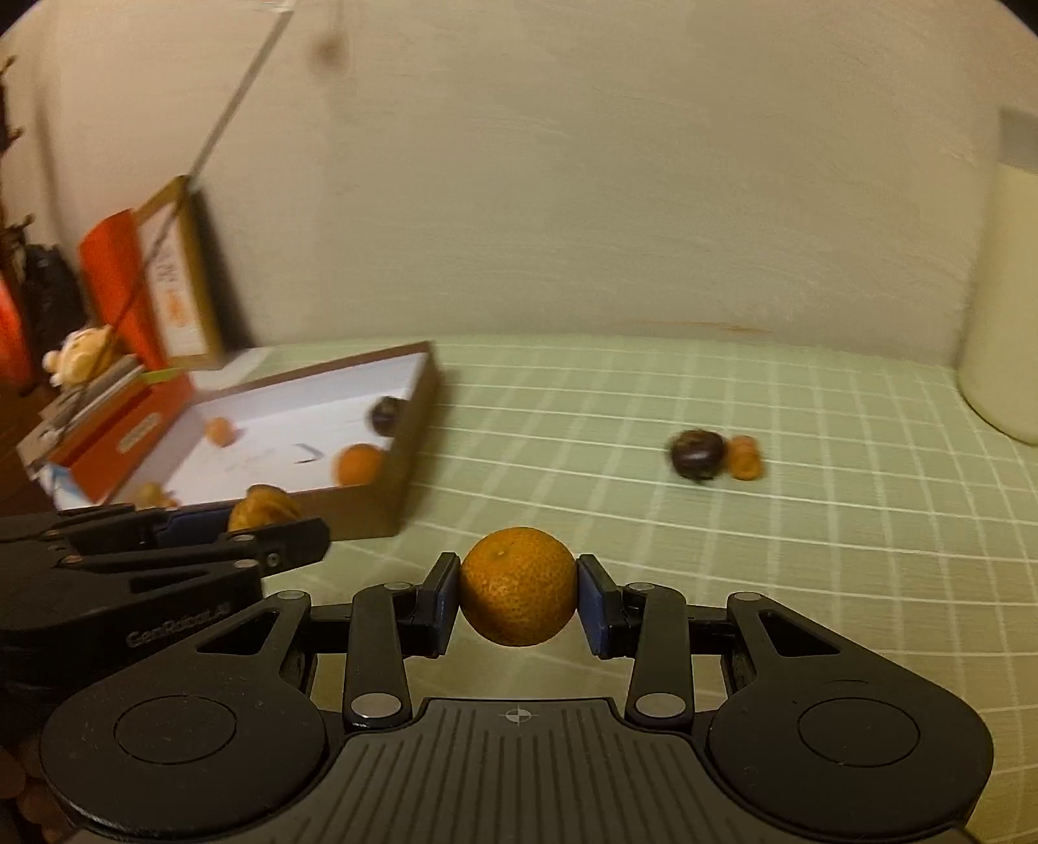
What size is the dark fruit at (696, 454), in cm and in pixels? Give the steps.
Physical span: about 3.3 cm
Edges: (693, 481), (700, 429)
Span in the image = sqrt((700 - 693)^2 + (481 - 429)^2) = 52 px
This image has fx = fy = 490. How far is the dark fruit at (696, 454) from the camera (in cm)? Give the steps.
Depth = focal length * physical span / span in the image = 490 * 3.3 / 52 = 31.1 cm
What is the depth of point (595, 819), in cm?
3.9
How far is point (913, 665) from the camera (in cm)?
15.9
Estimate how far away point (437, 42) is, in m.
0.36
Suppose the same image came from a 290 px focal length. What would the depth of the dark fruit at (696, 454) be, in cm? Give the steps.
Depth = focal length * physical span / span in the image = 290 * 3.3 / 52 = 18.4 cm
